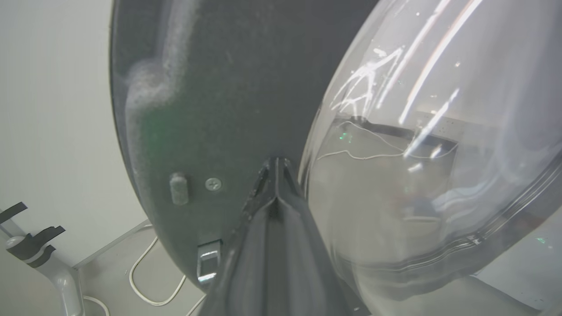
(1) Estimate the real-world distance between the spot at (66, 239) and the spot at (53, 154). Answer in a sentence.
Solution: The straight-line distance between the spot at (66, 239) and the spot at (53, 154) is 27.4 cm.
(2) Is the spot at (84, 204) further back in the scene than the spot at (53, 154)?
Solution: Yes
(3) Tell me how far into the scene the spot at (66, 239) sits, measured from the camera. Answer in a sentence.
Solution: In this image, the depth of the spot at (66, 239) is roughly 58.3 cm.
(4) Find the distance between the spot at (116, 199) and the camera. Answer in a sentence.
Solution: The depth of the spot at (116, 199) is 63.8 cm.
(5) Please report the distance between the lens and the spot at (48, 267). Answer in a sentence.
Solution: Measured from the camera, the spot at (48, 267) is 55.0 cm away.
